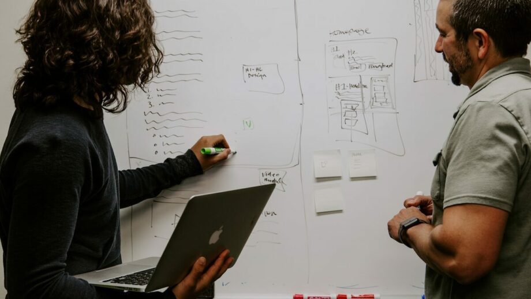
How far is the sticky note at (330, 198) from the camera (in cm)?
153.5
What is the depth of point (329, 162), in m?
1.539
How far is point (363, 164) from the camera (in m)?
1.523
